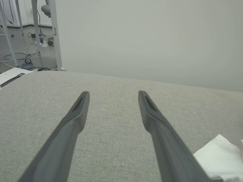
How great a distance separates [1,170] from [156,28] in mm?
655

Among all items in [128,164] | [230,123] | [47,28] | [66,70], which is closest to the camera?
[128,164]

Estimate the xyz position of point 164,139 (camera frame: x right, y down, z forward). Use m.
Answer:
(0.023, 0.026, 0.069)

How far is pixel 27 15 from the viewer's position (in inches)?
90.55

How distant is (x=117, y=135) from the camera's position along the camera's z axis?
0.786 ft

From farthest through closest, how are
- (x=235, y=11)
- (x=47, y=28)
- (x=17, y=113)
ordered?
(x=47, y=28)
(x=235, y=11)
(x=17, y=113)

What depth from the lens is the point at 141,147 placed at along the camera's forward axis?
22.9 centimetres

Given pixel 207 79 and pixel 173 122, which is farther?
pixel 207 79

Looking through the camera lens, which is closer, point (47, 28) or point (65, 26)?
point (65, 26)

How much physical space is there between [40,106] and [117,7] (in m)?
0.494

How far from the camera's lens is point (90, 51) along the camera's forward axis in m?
0.626

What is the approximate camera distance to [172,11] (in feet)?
1.712

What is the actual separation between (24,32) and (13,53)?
1476 mm

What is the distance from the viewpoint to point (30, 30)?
7.084ft

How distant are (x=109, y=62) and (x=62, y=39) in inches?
10.54

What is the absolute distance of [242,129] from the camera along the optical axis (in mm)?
312

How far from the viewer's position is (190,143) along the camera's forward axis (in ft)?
0.832

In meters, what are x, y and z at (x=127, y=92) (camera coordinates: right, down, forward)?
(0.016, 0.004, 0.361)

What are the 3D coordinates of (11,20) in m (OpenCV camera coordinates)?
(-1.946, -1.263, 1.904)

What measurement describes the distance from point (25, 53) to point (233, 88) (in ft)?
6.326

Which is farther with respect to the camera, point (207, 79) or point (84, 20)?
point (207, 79)

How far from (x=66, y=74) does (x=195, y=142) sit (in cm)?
41.2

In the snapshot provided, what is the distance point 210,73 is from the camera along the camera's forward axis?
688mm
